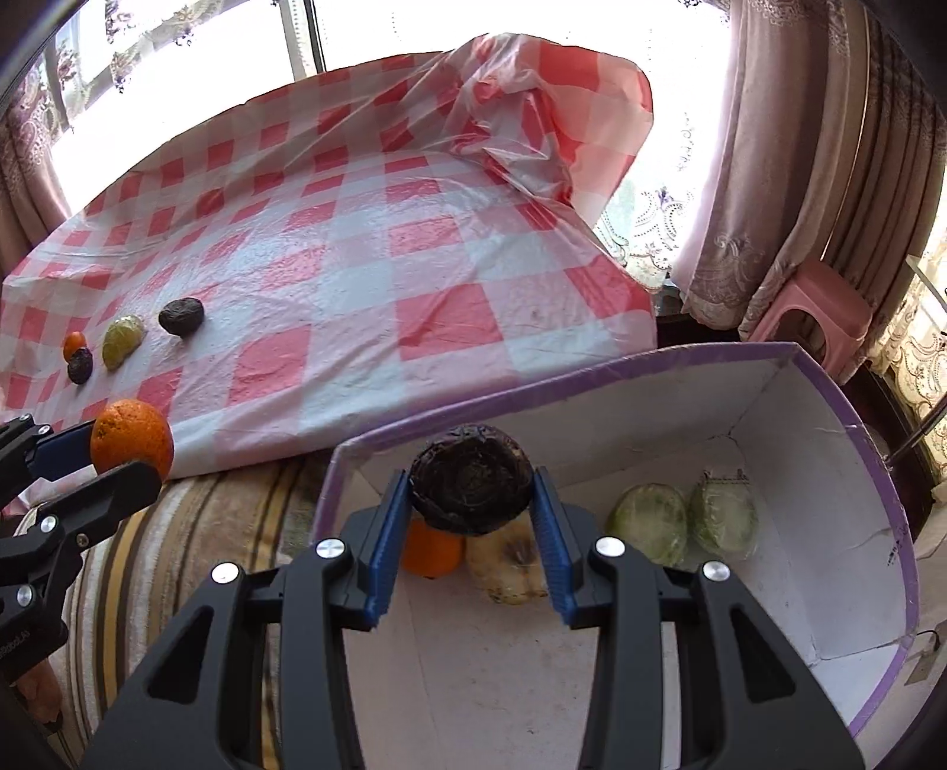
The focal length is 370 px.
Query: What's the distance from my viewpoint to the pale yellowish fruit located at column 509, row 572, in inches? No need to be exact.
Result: Depth: 8 in.
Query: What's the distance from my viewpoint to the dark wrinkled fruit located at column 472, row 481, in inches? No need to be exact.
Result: Depth: 4 in.
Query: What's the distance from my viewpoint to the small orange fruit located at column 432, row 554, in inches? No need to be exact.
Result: Depth: 8 in.
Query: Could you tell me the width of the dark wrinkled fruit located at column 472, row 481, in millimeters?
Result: Something like 38 mm.
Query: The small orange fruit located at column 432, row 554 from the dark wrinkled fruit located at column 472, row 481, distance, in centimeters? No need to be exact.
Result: 12 cm
